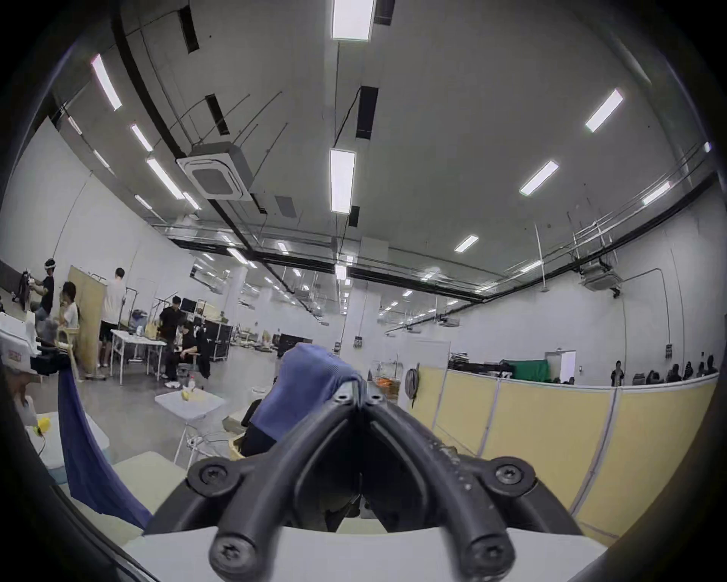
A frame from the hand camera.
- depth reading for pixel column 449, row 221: 5.58 metres
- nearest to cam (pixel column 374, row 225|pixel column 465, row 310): pixel column 374, row 225
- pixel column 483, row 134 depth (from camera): 2.83 metres
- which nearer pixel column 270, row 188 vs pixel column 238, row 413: pixel column 238, row 413
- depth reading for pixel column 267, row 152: 4.03 metres
